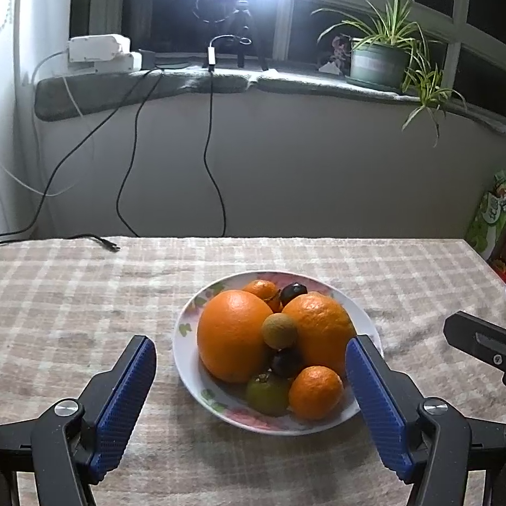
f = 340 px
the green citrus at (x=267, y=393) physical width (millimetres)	31
